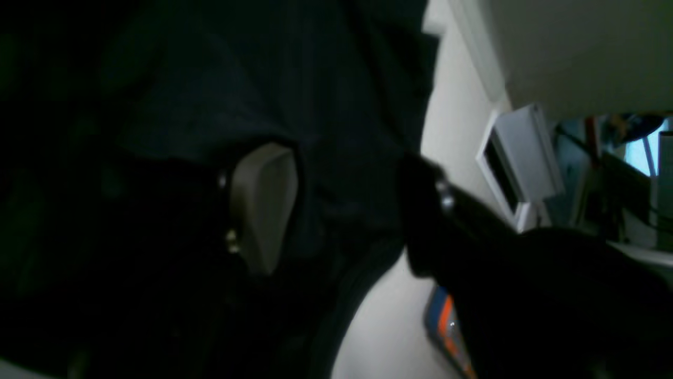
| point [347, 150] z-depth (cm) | 19.6 |
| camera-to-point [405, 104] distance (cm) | 23.4 |
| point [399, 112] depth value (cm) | 23.0 |
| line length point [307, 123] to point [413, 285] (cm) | 17.9 |
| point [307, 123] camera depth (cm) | 17.6 |
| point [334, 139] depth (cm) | 19.0 |
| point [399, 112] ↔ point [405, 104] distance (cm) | 1.1 |
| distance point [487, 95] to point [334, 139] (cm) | 26.8 |
